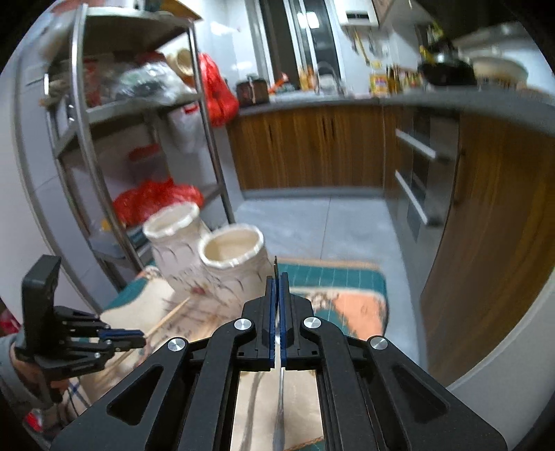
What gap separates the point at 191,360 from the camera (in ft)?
0.206

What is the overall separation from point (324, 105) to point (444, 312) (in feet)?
4.592

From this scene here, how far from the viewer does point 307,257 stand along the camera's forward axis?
1.144 meters

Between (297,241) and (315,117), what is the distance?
34.71 inches

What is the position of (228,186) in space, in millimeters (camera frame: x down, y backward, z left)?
(-354, -1706, 405)

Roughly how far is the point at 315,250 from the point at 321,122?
904 mm

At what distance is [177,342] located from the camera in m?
0.064

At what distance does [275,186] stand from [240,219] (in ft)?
1.334

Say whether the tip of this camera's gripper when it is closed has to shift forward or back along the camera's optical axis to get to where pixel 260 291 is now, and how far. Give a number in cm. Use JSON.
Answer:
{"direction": "forward", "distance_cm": 11.4}

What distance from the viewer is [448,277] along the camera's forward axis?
1.416ft

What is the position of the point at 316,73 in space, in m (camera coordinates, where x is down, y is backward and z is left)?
(-1.487, -1.627, -0.372)

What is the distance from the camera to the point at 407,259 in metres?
0.873

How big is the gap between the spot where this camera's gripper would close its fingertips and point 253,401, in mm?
149

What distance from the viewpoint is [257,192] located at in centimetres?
183.2

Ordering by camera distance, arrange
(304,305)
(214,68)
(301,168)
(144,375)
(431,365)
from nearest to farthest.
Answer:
(144,375)
(304,305)
(431,365)
(214,68)
(301,168)

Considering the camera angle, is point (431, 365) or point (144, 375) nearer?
point (144, 375)

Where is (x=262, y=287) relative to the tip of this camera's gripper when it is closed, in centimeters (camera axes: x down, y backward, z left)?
(3.1, -11.3, 2.0)

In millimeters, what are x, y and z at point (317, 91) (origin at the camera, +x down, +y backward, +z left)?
(-1188, -1553, -340)

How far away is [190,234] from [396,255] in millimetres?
1081

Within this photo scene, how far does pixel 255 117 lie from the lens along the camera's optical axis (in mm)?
1462

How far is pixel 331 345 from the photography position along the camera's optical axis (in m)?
0.065

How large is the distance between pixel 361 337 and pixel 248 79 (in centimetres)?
183.7

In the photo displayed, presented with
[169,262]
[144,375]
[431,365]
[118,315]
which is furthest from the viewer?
[431,365]

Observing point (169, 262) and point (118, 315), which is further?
point (118, 315)

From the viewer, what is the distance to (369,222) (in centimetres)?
131.4

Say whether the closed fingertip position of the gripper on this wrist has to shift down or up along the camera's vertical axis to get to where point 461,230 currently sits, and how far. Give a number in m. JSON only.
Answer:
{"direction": "up", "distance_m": 0.032}

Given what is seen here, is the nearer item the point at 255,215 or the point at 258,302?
the point at 258,302
